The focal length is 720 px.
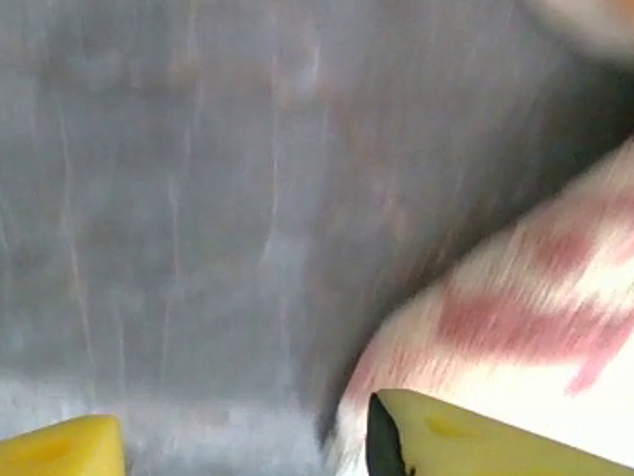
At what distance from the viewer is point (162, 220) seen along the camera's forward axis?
15.3cm

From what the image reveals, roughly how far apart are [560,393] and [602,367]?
0.42 inches

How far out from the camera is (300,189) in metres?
0.16

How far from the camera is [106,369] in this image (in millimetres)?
158

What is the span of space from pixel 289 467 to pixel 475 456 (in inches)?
4.25

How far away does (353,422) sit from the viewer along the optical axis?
175 mm

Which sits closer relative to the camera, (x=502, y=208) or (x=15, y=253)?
(x=15, y=253)

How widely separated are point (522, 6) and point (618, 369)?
8.5 cm

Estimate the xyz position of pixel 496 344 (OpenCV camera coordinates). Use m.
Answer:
(0.038, 0.022, 0.160)

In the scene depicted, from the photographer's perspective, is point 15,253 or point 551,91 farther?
point 551,91

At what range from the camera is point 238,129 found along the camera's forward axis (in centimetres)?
15.3

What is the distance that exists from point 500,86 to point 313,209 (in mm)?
52

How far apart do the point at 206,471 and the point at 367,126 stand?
0.292 feet

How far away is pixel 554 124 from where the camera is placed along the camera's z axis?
175mm

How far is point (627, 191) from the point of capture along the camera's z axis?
0.15 meters

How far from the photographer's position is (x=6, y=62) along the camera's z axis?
13.5 cm

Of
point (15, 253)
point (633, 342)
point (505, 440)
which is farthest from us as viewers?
point (633, 342)

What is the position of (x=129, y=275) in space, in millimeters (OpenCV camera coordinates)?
(-41, 8, 154)

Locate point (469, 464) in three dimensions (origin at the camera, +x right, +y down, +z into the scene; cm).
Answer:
(1.5, 2.3, 7.7)

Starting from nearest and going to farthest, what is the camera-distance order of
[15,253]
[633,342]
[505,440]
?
[505,440] → [15,253] → [633,342]

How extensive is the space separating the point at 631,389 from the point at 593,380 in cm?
1.9

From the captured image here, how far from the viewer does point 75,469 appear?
7.4 centimetres

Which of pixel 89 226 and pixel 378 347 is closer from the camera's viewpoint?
pixel 89 226
